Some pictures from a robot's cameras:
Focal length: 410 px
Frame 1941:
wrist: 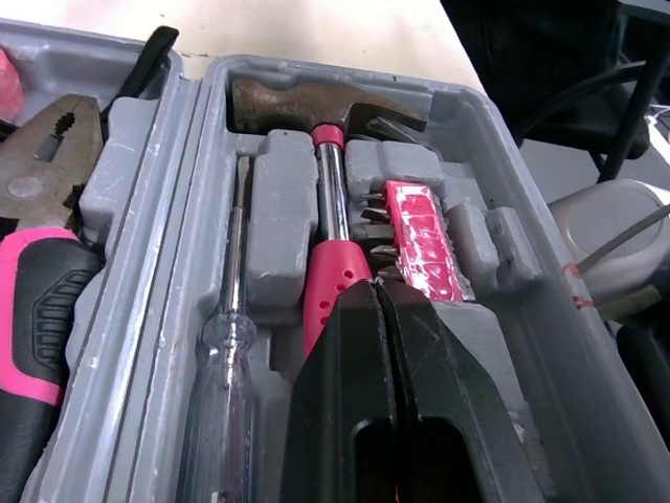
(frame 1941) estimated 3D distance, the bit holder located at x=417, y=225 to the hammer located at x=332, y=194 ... 2.8 cm
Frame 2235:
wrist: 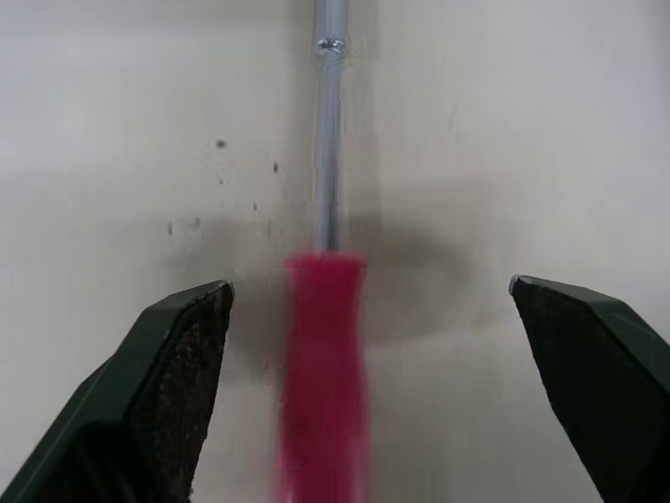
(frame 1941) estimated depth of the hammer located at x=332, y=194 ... 12.8 cm
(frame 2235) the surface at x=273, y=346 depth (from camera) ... 10.8 cm
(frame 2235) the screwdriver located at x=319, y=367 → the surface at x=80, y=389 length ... 4.9 cm
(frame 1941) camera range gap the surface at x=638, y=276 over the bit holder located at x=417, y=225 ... 12.2 cm
